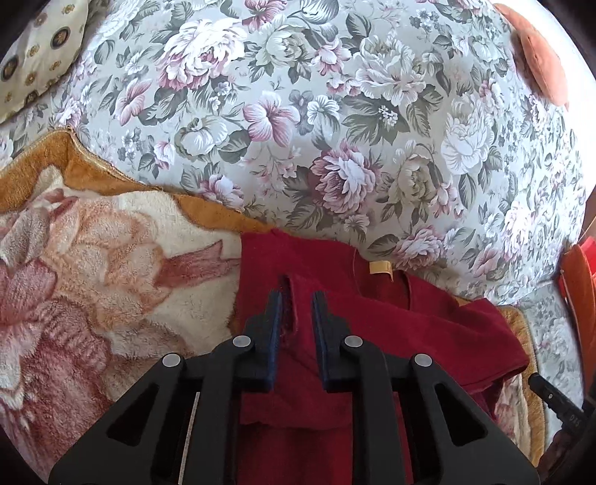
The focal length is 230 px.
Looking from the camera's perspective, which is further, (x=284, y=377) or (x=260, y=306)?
(x=260, y=306)

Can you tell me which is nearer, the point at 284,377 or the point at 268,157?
the point at 284,377

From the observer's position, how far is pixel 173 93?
0.689ft

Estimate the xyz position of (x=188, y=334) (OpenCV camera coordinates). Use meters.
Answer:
(-0.083, 0.069, 0.155)

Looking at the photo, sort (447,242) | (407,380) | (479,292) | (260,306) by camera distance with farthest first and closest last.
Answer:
1. (479,292)
2. (447,242)
3. (260,306)
4. (407,380)

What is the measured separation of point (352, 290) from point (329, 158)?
150 millimetres

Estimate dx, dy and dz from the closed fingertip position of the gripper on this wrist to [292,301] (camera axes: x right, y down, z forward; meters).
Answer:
(-0.002, 0.007, 0.037)

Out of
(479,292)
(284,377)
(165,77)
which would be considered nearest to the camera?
(284,377)

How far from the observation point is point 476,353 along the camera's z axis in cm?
18.7

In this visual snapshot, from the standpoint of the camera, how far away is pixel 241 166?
25.1 cm

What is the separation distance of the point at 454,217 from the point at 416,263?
0.090m

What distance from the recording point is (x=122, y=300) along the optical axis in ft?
0.479

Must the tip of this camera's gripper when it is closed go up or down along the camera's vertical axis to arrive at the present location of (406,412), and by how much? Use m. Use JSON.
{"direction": "down", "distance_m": 0.023}

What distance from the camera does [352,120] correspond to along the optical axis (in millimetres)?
234

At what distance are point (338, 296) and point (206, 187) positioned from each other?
0.660ft

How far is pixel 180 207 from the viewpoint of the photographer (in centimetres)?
23.2

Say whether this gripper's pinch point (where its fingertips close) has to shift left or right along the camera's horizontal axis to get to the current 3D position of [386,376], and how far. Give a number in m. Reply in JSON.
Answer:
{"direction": "right", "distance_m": 0.029}

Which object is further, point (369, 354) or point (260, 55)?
point (260, 55)

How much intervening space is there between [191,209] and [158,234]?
5.0 centimetres

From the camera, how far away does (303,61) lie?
0.213 meters

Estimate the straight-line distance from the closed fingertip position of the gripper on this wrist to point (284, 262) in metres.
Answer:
0.077

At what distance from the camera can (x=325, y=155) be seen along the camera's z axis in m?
0.245

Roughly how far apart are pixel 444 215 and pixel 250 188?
266 millimetres

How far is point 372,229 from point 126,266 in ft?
0.922

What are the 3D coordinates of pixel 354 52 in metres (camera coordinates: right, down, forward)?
(0.074, -0.242, 0.207)

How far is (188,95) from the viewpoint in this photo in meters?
0.213

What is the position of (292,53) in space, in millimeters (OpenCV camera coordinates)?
(-3, -232, 208)
